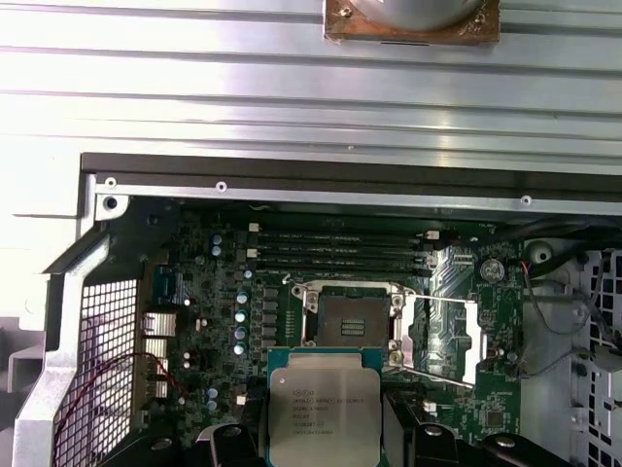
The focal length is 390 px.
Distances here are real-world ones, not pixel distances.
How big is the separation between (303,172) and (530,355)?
0.288m

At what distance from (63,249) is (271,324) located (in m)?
0.175

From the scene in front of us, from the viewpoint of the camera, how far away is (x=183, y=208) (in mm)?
319

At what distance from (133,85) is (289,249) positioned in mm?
205

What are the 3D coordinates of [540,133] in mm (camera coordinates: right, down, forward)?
(210, -96, 348)

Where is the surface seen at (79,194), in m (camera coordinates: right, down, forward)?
(-0.104, -0.020, 0.171)

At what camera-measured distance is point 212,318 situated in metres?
0.316

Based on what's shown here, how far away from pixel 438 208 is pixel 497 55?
0.838 feet

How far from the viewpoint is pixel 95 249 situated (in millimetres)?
185

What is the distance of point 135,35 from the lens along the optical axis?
13.55 inches

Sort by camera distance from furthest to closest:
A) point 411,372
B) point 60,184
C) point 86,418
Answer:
point 411,372 → point 86,418 → point 60,184

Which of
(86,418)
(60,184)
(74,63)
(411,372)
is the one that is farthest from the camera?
(74,63)

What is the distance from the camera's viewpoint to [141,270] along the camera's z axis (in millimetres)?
285

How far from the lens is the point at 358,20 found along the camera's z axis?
1.099ft

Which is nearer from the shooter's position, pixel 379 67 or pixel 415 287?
pixel 415 287

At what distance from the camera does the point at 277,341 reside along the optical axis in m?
0.315

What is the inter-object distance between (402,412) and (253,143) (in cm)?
27.3

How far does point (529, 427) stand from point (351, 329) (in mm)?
185

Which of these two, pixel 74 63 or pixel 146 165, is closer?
pixel 146 165

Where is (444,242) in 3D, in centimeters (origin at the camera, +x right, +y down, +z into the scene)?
(10.6, 0.4, 30.6)

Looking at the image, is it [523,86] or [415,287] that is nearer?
[415,287]

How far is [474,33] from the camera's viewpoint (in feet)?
1.098

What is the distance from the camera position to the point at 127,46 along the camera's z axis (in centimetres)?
34.4
